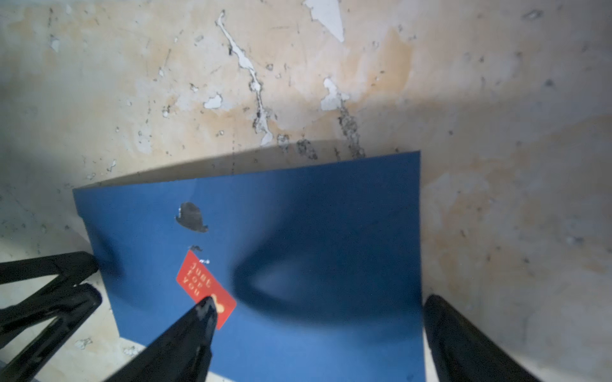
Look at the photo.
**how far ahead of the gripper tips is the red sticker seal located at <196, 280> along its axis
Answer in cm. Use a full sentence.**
The approach depth from the fingertips to the red sticker seal located at <196, 280> is about 2.4 centimetres.

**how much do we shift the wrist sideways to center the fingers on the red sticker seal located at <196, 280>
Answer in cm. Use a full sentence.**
Measured sideways from the fingers, the position of the red sticker seal located at <196, 280> is 6.8 centimetres left.

